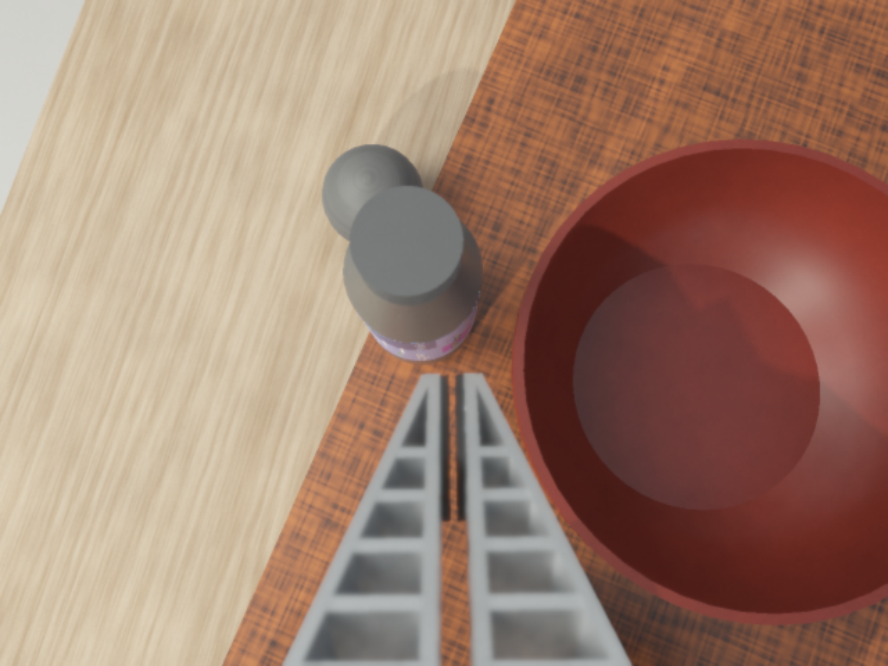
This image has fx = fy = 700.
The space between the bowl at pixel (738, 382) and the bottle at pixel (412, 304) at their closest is 1.4 cm.
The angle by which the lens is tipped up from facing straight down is 9°.
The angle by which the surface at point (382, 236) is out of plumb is 90°.
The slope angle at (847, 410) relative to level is 42°.
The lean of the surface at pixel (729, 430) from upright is 90°.
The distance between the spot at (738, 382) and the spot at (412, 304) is 15.2 cm.
